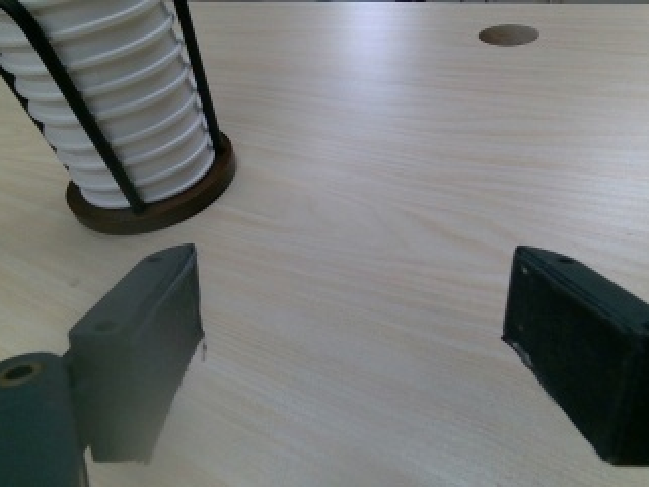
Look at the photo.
[request] Tell me how far into the scene pixel (522,197) sits, measured from the camera.
[reply] approx. 232 millimeters
[request] Tell me how far into the scene pixel (258,412) sits, measured from the camera.
[reply] approx. 164 millimeters
[request] Tell me how far into the scene pixel (485,100) sits, measured from the camera.
[reply] approx. 309 millimeters
[request] Tell me how far into the scene pixel (599,309) sits, measured from the camera.
[reply] approx. 73 millimeters
[request] Tell me how far into the scene pixel (128,216) sits, measured from the camera.
[reply] approx. 243 millimeters
[request] Tell me how far into the scene pixel (400,31) sits, measured from the camera.
[reply] approx. 424 millimeters
[request] Is pixel (110,412) nearer than 89 millimeters to the camera or not? Write 1 for yes and 0 for no.
[reply] 1
[request] So how far is pixel (400,31) from pixel (110,412)?
[reply] approx. 438 millimeters
